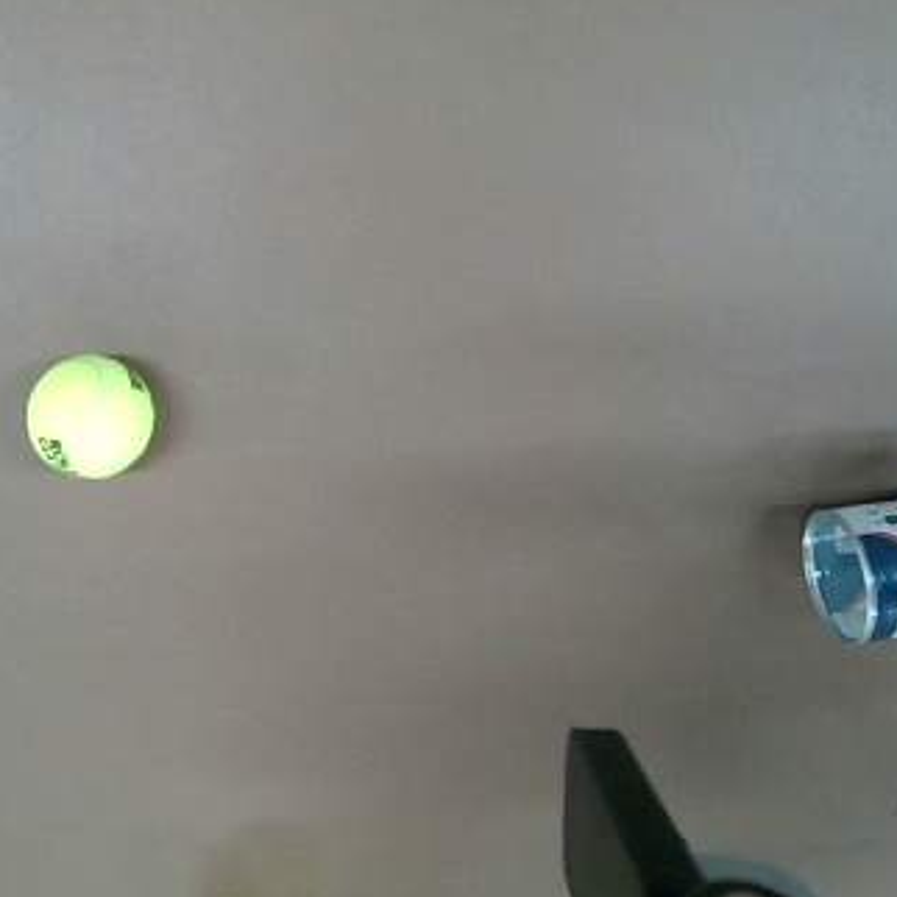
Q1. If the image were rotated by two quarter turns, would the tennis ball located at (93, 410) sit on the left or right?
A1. right

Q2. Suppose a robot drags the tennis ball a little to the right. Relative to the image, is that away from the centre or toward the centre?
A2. toward the centre

